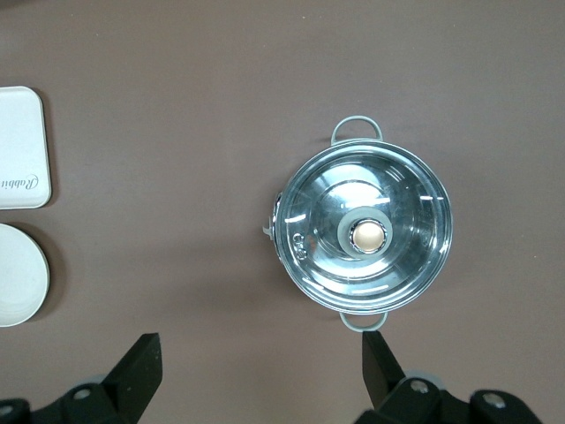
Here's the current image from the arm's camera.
Operator: Please tell me the depth of point (155, 406) as seen from the camera.
A. 37.2 centimeters
B. 66.1 centimeters
Robot: B
Operator: If I'm looking through this camera, how far away is point (138, 258)?
A. 63.7 centimeters
B. 134.6 centimeters
C. 30.1 centimeters
D. 284.4 centimeters
Robot: A
Operator: How far do you reckon point (41, 173) is from point (138, 258)?
A. 23.6 centimeters
B. 14.3 centimeters
Robot: A
Operator: distance camera point (470, 335)
A. 60.1 centimeters
B. 117.8 centimeters
Robot: A
Operator: Give me the direct distance from point (155, 406) to point (147, 41).
A. 476.3 centimeters
B. 130.7 centimeters
C. 249.5 centimeters
D. 68.5 centimeters
Robot: D
Operator: What's the depth to point (41, 173)?
A. 35.6 centimeters
B. 110.4 centimeters
C. 62.7 centimeters
Robot: C
Operator: Kindly provide the distance between point (418, 87) and point (148, 94).
A. 86.2 centimeters
B. 46.7 centimeters
Robot: B
Operator: Depth to point (147, 41), please.
A. 119.6 centimeters
B. 59.7 centimeters
C. 239.5 centimeters
Robot: B
